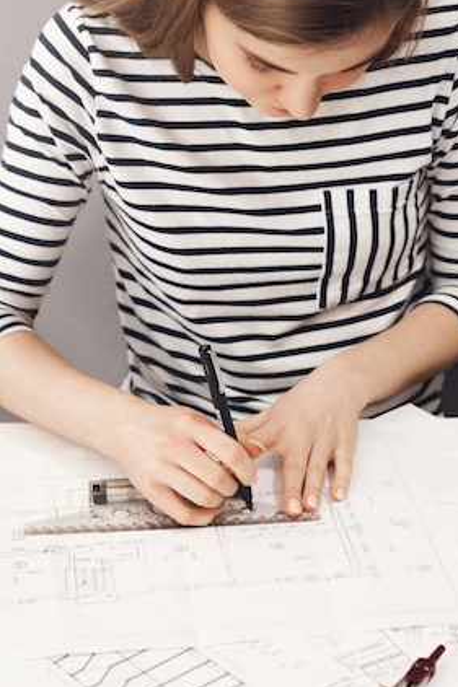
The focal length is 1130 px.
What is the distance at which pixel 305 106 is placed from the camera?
1003mm

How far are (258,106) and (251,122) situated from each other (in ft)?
0.27

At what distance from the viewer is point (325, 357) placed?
129cm

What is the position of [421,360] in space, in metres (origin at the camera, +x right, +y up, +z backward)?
(0.21, -0.02, -1.24)

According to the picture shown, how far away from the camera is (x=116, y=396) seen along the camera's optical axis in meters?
1.07

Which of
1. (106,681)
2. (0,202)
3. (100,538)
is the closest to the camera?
(106,681)

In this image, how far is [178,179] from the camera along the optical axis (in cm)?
118

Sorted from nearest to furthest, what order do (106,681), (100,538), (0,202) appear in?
(106,681)
(100,538)
(0,202)

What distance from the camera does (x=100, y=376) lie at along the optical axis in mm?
1808

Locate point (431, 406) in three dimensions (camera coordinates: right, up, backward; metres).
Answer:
(0.25, -0.08, -1.39)

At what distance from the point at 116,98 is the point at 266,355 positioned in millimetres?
335

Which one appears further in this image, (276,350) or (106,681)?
(276,350)

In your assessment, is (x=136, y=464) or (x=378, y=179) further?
(x=378, y=179)

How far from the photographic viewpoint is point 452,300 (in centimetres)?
129

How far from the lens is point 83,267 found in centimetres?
170

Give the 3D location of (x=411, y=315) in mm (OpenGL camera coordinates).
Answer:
(207, 32, -1271)

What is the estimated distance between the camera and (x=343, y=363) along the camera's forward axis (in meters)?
1.17

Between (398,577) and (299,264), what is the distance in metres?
0.44

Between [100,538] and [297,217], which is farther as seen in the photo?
[297,217]

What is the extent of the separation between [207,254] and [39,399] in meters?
0.25

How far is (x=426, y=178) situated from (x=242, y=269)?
0.24 m

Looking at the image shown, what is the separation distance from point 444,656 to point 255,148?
1.91 ft

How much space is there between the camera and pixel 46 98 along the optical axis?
116 cm
